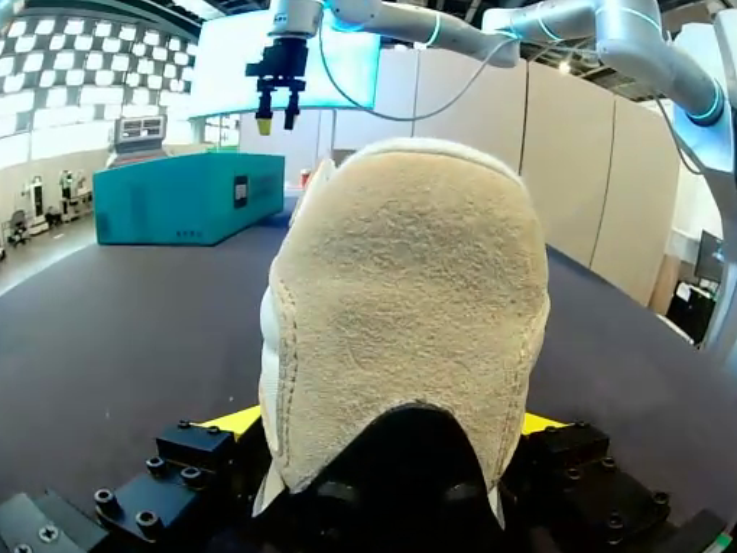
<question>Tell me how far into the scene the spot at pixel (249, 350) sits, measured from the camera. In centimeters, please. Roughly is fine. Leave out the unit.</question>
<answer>19</answer>
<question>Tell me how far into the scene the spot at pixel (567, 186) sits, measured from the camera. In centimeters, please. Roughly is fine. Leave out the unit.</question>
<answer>189</answer>
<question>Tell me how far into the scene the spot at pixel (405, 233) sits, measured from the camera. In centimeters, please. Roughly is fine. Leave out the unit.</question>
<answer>6</answer>
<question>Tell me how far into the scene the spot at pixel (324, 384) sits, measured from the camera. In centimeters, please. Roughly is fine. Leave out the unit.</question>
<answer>6</answer>
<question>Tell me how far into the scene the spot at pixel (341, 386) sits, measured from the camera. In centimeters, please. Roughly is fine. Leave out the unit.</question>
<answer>6</answer>
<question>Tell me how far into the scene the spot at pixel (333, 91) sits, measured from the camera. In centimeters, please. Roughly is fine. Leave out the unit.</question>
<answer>131</answer>
